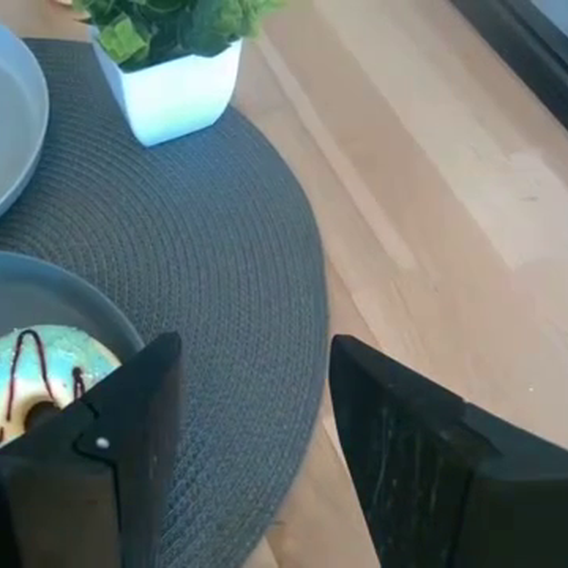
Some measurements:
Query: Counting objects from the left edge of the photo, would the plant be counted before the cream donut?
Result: No.
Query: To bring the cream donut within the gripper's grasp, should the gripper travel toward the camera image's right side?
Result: No.
